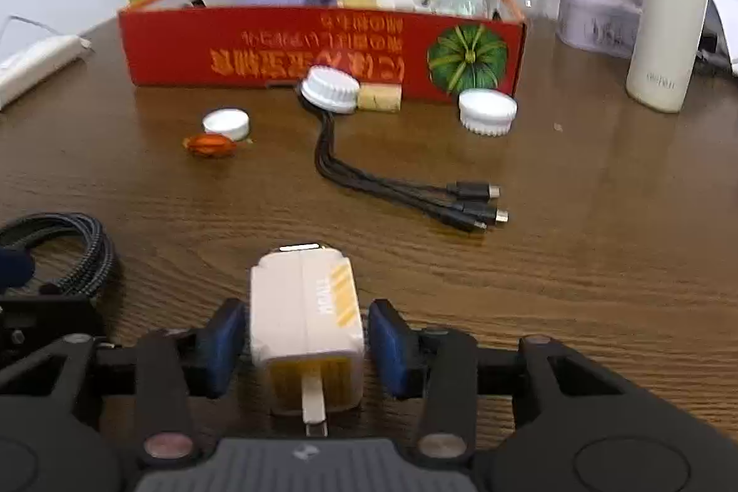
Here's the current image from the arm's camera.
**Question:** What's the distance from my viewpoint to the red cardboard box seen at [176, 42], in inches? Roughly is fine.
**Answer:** Depth: 14in.

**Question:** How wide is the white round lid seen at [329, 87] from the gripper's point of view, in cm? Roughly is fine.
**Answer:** It's about 4cm across.

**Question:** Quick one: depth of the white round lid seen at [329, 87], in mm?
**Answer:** Its depth is about 310mm.

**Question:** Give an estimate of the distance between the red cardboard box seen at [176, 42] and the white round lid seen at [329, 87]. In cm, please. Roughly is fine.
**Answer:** Around 14cm, point to point.

